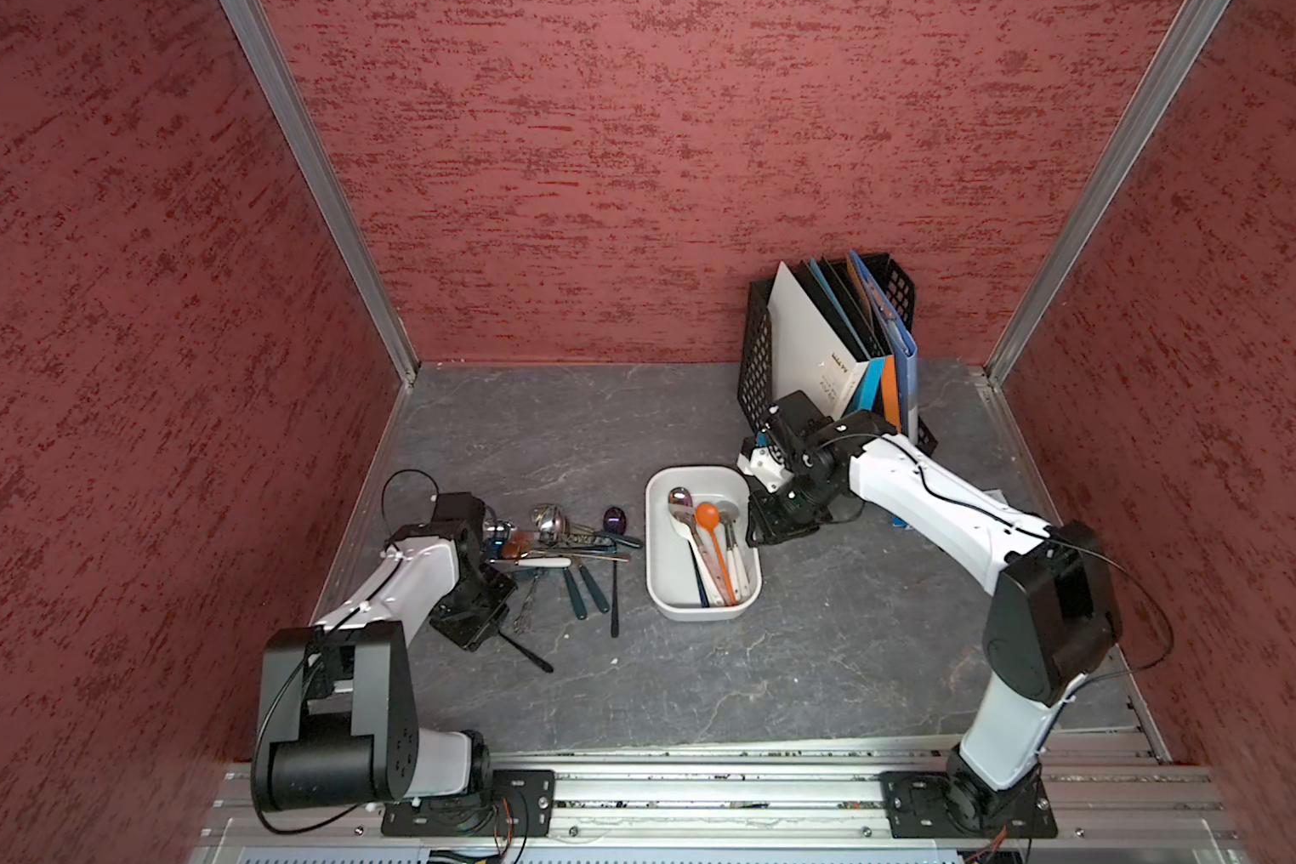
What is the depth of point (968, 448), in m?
1.115
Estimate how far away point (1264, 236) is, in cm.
70.8
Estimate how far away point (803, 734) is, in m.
0.812
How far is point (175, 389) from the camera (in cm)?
68.8
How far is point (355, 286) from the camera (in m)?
1.073
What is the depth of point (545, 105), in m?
0.871
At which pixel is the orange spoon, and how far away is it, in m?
(707, 515), 0.996 m
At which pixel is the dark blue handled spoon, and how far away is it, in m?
(679, 498), 1.014 m
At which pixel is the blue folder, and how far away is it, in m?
(906, 351), 0.845 m
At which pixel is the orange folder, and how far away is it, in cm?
(890, 378), 87.4 cm
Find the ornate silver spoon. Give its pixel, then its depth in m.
(522, 624), 0.897 m
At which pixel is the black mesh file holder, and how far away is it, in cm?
(898, 275), 101.7 cm
